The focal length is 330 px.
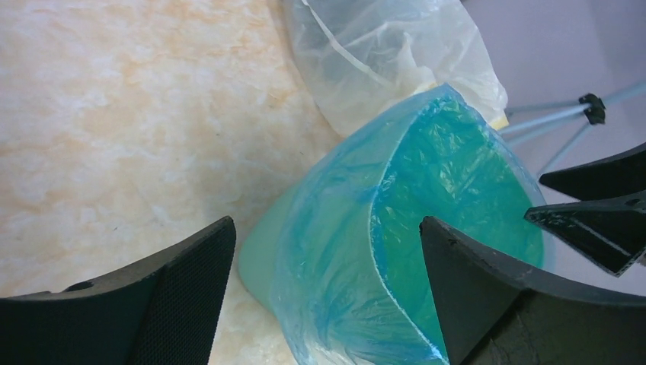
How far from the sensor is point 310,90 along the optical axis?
0.546 metres

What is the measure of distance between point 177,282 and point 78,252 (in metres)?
0.305

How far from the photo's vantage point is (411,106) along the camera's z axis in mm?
267

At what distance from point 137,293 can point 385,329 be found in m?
0.168

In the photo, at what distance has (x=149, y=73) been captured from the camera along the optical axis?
401mm

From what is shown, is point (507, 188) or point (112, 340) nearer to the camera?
point (112, 340)

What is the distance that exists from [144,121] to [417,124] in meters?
0.314

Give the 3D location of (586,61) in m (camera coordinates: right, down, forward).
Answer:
(0.544, -0.257, 0.687)

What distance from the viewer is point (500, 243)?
1.072 feet

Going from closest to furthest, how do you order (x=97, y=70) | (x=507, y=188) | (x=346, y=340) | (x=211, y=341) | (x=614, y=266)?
(x=211, y=341), (x=346, y=340), (x=614, y=266), (x=507, y=188), (x=97, y=70)

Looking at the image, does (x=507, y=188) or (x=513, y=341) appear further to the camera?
(x=507, y=188)

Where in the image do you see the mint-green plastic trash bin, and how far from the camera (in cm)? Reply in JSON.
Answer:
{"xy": [257, 262], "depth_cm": 37.6}

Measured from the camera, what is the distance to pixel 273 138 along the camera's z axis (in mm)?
484

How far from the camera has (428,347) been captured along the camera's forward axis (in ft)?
0.663

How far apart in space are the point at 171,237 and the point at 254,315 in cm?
13.7

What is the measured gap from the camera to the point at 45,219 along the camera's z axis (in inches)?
12.19

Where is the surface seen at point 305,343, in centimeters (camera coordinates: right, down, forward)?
(-1.8, 13.1, 26.8)

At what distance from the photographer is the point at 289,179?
0.483 metres
